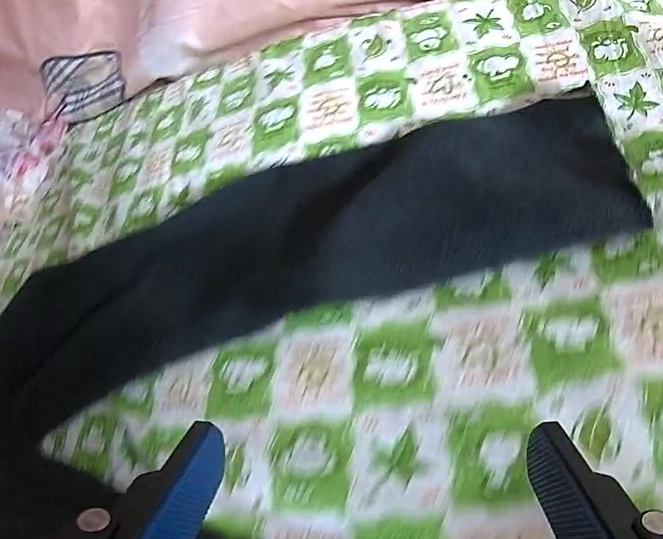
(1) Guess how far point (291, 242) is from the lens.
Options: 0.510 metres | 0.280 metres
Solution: 0.280 metres
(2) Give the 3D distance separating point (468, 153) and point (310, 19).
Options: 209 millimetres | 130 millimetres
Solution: 209 millimetres
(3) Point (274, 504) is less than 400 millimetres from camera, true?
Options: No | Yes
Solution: Yes
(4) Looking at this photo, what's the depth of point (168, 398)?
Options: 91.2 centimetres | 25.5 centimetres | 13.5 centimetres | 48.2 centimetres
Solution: 25.5 centimetres
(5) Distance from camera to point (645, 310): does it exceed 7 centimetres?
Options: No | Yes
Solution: Yes
